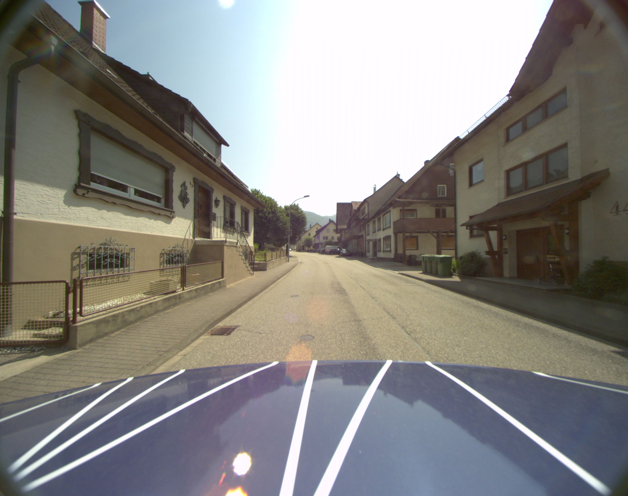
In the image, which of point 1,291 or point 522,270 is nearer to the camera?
point 1,291

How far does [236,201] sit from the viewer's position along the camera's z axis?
39.9 ft

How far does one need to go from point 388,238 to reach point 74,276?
23.1 meters

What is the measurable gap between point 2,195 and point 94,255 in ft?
5.56

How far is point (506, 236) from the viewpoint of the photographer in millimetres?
9395

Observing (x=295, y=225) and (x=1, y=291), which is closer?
(x=1, y=291)

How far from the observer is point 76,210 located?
4336 mm

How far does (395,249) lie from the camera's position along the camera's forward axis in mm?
22154

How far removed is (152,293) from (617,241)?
1240 centimetres

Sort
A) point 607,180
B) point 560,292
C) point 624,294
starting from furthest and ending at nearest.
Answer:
point 560,292, point 607,180, point 624,294

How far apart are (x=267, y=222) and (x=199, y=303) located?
1053 inches

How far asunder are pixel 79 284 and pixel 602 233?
43.3ft

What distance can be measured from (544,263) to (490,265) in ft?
8.70

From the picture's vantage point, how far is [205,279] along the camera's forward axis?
26.9ft

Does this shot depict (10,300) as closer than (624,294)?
Yes

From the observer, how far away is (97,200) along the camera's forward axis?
4.66 meters

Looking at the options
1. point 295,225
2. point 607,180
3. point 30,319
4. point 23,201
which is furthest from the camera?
point 295,225

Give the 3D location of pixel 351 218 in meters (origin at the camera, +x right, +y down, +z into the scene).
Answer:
(9.06, -8.04, 55.65)

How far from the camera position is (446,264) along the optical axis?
11.2 meters

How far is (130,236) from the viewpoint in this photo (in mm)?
5558

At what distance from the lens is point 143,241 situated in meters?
5.88

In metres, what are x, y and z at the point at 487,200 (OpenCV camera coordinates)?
(8.56, -2.47, 10.96)

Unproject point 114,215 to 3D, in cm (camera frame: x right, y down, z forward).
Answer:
(-464, -80, 511)
